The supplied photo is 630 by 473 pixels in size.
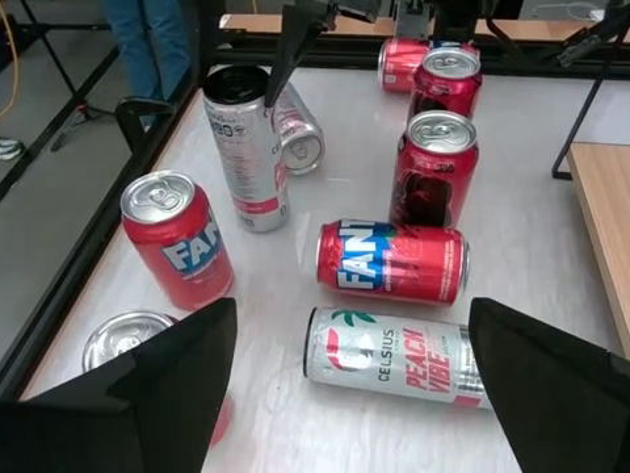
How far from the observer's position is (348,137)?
53.1 centimetres

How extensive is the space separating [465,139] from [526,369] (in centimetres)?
28.2

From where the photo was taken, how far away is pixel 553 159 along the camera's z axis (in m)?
0.490

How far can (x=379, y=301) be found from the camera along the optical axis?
0.383 meters

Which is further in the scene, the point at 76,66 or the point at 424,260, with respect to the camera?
the point at 76,66

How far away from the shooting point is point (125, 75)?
88.89 inches

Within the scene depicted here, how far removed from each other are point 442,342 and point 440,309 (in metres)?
0.079

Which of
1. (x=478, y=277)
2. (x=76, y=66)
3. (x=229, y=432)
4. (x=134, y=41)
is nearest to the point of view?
(x=229, y=432)

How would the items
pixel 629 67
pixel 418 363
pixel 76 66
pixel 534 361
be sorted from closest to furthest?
pixel 534 361 → pixel 418 363 → pixel 629 67 → pixel 76 66

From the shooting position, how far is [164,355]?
0.235ft

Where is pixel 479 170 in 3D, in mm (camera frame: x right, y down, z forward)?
(187, -75, 485)

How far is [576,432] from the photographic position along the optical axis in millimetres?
69

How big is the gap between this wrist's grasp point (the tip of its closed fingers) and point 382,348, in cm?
20.1

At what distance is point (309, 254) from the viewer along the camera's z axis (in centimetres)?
42.3

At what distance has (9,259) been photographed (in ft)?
4.978

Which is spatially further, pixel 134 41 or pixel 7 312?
pixel 134 41

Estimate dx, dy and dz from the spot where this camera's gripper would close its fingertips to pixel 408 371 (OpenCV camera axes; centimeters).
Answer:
(5.6, 7.3, 18.5)

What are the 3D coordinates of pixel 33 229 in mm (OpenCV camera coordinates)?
(-1078, -28, 1603)

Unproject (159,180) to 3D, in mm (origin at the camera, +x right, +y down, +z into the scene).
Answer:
(-117, -42, 318)

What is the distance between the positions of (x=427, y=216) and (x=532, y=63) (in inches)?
14.74

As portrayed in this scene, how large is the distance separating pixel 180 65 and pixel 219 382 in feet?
5.951

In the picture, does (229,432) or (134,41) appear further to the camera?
(134,41)

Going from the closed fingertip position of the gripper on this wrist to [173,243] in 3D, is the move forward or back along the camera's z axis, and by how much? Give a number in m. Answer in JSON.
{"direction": "forward", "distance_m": 0.195}

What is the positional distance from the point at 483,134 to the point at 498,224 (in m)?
0.144

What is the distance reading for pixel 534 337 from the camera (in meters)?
0.081

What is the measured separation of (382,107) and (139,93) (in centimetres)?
153.3

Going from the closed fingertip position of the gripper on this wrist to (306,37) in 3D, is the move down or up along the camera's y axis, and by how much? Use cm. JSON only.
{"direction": "up", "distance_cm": 16.2}
